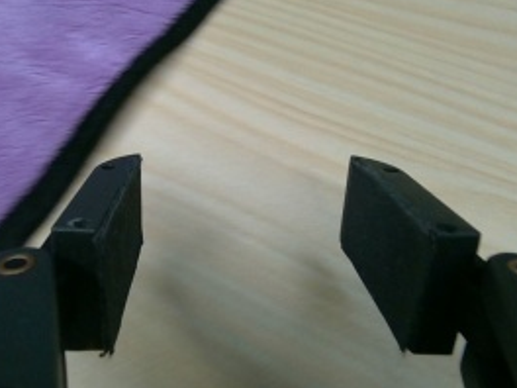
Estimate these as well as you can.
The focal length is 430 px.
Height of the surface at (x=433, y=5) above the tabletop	0.0 in
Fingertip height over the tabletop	0.7 in
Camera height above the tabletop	4.6 in
